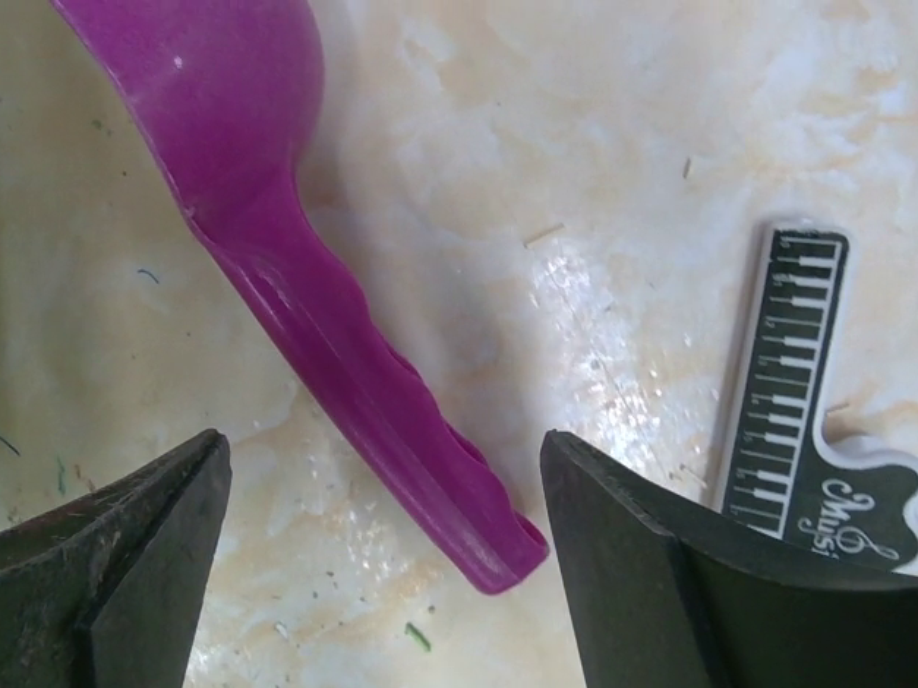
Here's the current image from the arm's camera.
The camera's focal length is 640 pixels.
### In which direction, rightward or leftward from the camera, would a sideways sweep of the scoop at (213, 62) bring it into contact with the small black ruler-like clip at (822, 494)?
rightward

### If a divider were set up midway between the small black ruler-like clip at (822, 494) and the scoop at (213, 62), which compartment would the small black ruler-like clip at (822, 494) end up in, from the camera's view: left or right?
right

